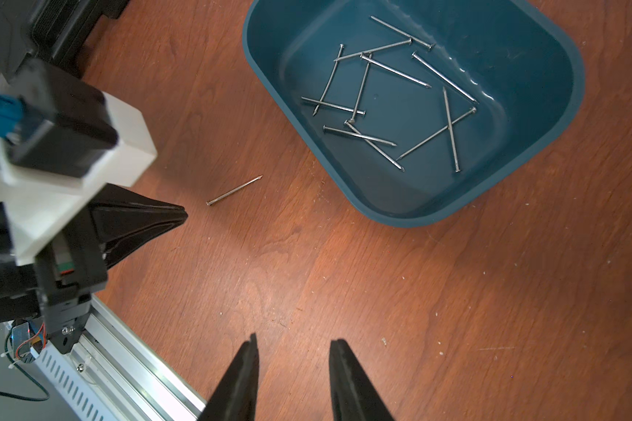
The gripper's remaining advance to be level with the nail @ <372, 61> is 0.225 m.
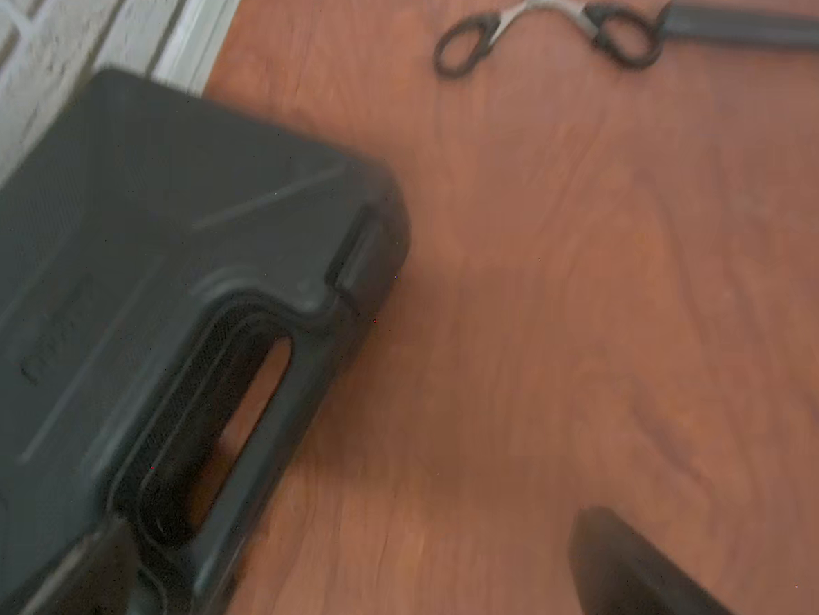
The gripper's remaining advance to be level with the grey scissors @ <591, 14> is 0.239 m.
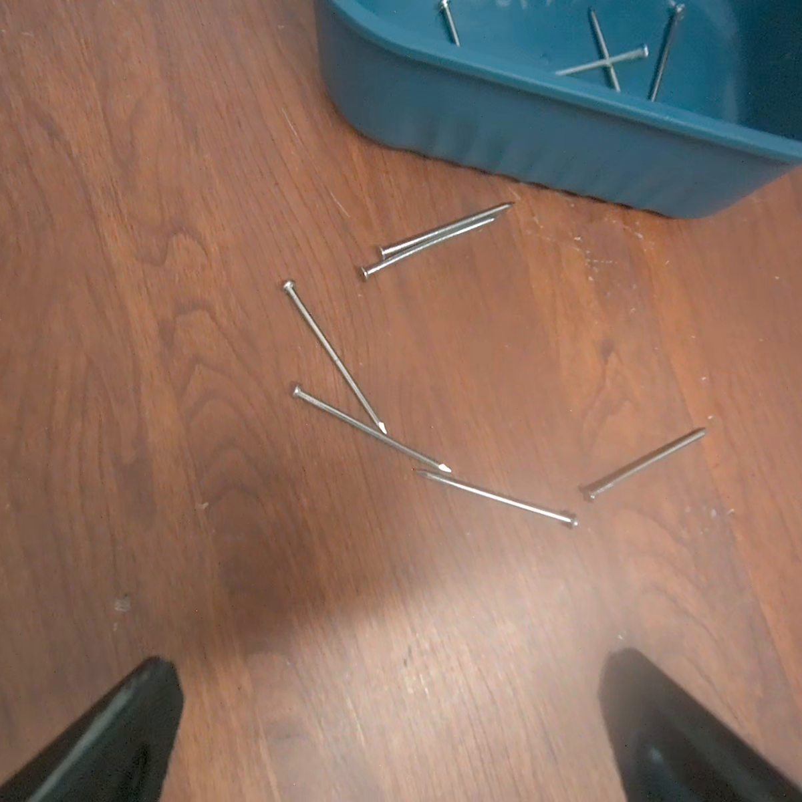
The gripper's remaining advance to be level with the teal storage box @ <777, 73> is 0.214 m.
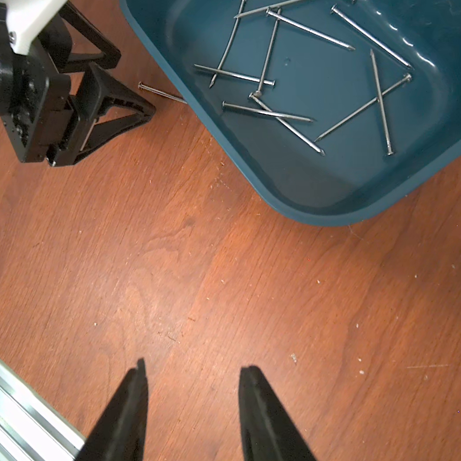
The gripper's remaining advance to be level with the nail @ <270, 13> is 0.226 m.
